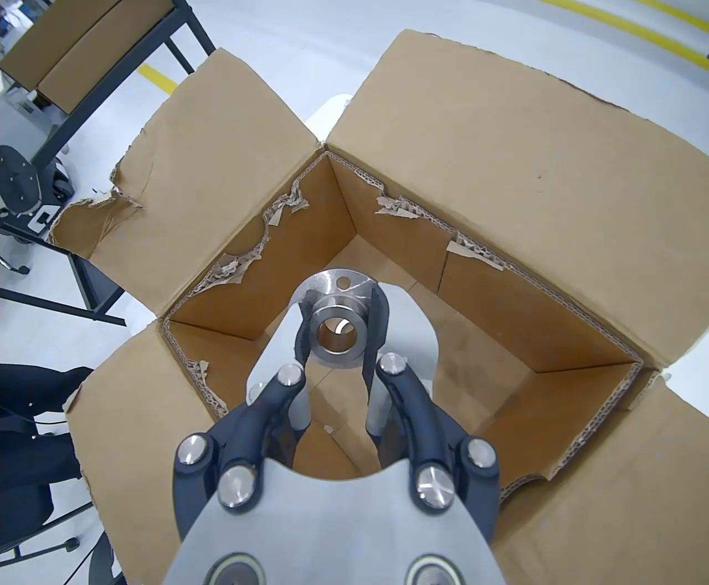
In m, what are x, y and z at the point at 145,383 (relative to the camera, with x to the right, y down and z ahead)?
(-0.175, 0.080, 0.222)

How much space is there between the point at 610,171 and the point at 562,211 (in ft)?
0.135

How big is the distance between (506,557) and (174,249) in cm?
34.0

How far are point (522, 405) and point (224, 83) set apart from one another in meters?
0.415

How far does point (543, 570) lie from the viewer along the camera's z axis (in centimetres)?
13.0

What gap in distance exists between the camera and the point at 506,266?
0.606ft

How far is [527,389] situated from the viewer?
27.8 cm

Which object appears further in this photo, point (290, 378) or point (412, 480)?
point (290, 378)

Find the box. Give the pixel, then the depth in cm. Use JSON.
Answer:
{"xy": [498, 166], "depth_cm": 19.1}

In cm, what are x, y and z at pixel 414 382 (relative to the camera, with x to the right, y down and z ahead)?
(1.8, 2.7, 7.7)

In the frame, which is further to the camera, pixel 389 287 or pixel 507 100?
pixel 507 100

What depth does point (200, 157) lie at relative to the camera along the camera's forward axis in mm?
243

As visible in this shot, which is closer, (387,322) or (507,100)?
(387,322)

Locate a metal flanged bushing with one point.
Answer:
[337, 327]

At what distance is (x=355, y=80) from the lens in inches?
51.80

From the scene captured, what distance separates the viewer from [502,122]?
195 mm

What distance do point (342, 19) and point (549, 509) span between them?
2234 mm

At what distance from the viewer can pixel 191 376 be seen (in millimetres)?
227

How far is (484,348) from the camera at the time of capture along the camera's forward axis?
31.3cm
